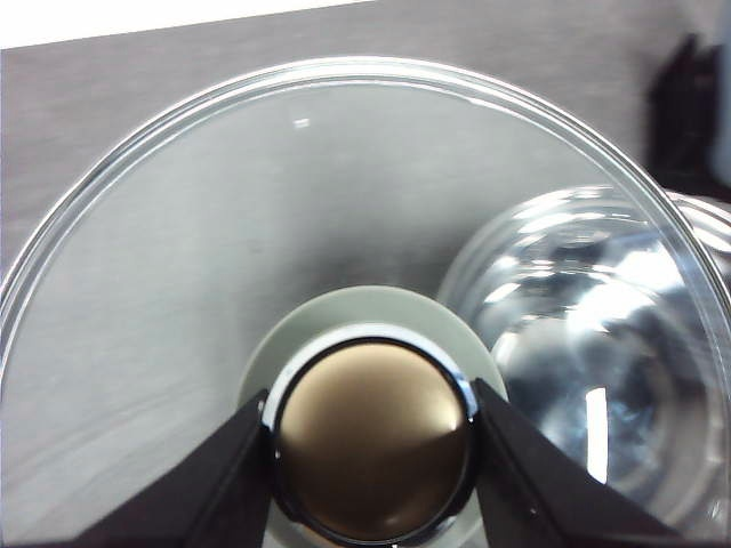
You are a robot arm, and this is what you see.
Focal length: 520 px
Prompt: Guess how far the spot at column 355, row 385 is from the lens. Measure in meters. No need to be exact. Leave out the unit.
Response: 0.11

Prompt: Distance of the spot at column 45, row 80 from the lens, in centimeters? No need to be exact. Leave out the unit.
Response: 55

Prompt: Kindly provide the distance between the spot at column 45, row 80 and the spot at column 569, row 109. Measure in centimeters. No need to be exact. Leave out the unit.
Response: 55

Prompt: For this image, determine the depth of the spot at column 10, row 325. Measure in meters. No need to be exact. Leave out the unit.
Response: 0.16

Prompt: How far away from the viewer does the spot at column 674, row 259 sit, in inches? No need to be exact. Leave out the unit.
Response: 7

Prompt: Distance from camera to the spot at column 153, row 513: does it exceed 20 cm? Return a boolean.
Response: False

